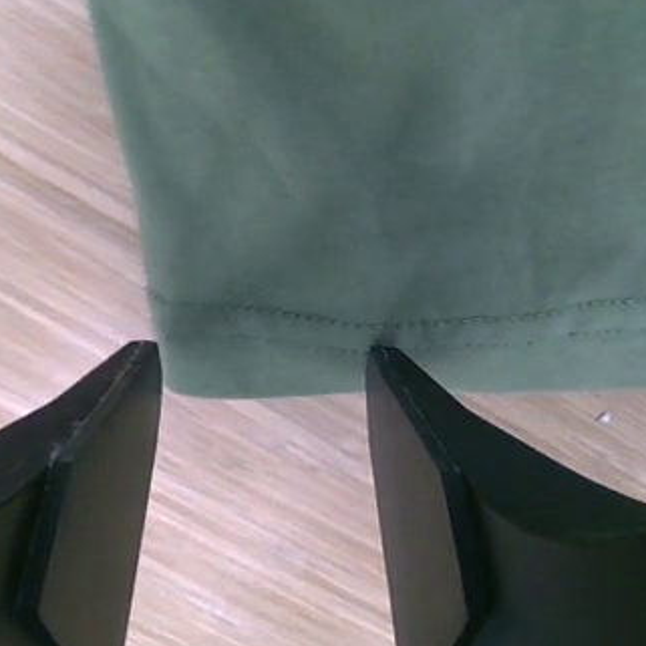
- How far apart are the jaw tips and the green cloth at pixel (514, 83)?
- Roughly 0.069 m.
